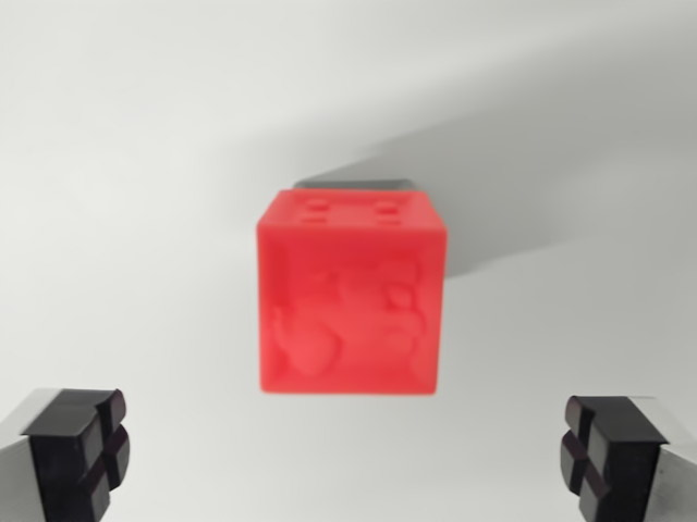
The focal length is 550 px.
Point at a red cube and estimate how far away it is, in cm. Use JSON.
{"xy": [352, 260], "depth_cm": 15.3}
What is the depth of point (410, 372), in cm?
16.2
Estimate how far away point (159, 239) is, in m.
0.260
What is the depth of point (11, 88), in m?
0.241
